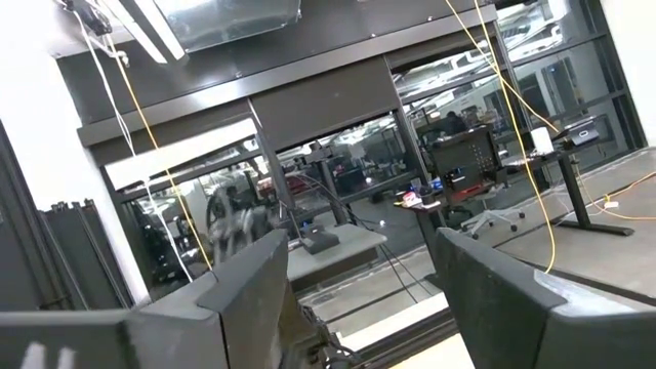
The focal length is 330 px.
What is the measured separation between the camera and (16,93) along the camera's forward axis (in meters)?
2.720

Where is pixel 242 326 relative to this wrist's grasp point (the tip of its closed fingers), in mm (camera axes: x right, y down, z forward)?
(-29, 10, -42)

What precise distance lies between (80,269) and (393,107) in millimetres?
3309

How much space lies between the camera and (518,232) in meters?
3.436

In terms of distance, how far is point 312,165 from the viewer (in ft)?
5.045

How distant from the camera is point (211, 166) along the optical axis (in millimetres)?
3545

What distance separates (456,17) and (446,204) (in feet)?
8.600

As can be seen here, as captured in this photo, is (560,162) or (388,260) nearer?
(560,162)

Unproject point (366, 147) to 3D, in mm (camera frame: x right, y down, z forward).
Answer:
(362, -423, 3813)

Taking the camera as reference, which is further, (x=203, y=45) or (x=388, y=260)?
(x=388, y=260)

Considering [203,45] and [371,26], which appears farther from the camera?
[371,26]

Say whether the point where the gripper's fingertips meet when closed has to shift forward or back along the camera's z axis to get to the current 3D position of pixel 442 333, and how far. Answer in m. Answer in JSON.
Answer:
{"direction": "forward", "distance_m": 0.570}

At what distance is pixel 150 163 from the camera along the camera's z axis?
136.19 inches

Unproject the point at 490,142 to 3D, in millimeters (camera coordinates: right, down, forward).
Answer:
(1154, -304, 2454)

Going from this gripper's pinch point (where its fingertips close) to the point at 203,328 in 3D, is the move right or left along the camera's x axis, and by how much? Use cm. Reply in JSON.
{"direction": "left", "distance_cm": 3.1}

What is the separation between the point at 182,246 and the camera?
3.543 meters

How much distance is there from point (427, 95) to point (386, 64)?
633 mm

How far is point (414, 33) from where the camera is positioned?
3774 mm

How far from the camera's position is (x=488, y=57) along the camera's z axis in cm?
404.6

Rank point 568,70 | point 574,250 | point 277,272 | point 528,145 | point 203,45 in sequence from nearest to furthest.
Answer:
point 277,272 → point 574,250 → point 528,145 → point 203,45 → point 568,70

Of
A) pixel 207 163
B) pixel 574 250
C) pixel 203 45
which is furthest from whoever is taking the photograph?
pixel 207 163

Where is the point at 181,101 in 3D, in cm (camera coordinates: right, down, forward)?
(-158.2, -84.8, 341.6)

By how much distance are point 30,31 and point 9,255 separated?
11.609ft

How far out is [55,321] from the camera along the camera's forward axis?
3.4cm

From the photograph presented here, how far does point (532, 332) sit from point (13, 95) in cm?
381.4

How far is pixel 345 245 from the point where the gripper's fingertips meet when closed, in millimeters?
1070

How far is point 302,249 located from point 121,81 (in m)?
3.191
